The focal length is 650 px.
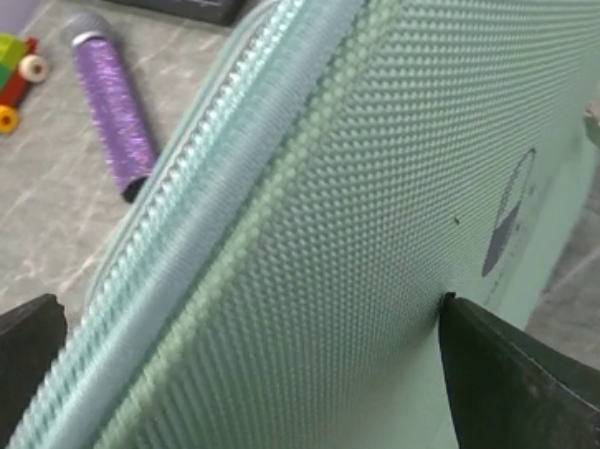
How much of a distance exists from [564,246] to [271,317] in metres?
0.302

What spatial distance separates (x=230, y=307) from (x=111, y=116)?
1.661ft

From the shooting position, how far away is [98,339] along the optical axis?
0.070 m

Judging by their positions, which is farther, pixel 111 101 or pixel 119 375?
pixel 111 101

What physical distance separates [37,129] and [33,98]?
0.047 meters

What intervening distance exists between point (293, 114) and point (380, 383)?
0.073m

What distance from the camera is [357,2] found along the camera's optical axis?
3.04 inches

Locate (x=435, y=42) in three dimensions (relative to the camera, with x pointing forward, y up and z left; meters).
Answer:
(0.089, 0.025, -0.018)

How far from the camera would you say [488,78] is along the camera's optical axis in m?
0.109

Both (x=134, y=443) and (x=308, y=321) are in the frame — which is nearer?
(x=134, y=443)

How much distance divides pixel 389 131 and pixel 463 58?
0.020m

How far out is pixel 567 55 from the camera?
0.146 metres

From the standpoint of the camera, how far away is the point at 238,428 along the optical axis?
0.293ft

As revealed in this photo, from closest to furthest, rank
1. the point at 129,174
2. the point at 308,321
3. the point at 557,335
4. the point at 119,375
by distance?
1. the point at 119,375
2. the point at 308,321
3. the point at 557,335
4. the point at 129,174

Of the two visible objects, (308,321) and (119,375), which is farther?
(308,321)

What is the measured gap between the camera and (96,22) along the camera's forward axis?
610mm

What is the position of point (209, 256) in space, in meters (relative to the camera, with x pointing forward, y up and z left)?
(0.074, -0.004, 0.010)

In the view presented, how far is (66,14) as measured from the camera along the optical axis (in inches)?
28.34

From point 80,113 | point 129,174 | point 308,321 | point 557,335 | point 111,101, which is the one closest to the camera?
point 308,321

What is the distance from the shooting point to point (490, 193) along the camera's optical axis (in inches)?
5.34

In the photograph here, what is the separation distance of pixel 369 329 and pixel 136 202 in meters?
0.447

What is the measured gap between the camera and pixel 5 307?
1.872 feet

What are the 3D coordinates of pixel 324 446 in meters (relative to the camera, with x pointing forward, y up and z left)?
(0.120, -0.041, -0.004)
